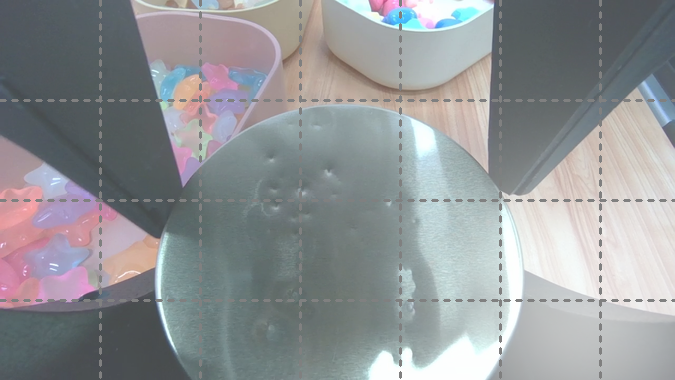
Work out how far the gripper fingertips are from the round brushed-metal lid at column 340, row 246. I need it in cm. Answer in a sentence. It's 7.7 centimetres.
